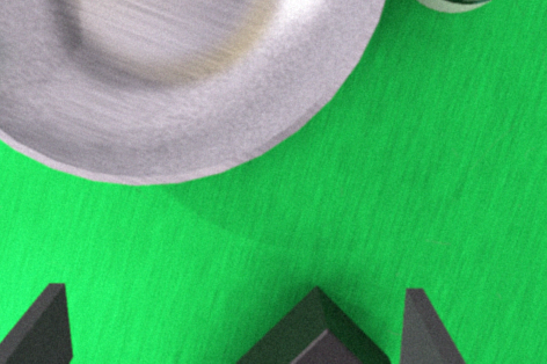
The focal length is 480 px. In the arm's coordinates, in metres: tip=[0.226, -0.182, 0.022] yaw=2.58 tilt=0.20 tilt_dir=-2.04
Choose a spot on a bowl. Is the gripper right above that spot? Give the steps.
Bowl: at (160, 35)
Where the gripper would land: (253, 227)
Offset right in the image ≈ -0.040 m
Offset up in the image ≈ 0.085 m
Image right, in the arm's axes = (cos(yaw), sin(yaw)) = (cos(2.58), sin(2.58)) = (-0.846, 0.533)
Image up, in the arm's axes = (-sin(yaw), cos(yaw)) = (-0.533, -0.846)
Move = offset right · image right + offset up · image up = -0.040 · (-0.846, 0.533) + 0.085 · (-0.533, -0.846) = (-0.011, -0.093) m
Goal = tip + move = (0.226, -0.182) + (-0.011, -0.093) = (0.215, -0.275) m
Distance to move = √((-0.011)² + (-0.093)²) = 0.094 m
Lined up (within 0.02 m)? 0.094 ≥ 0.02, so no
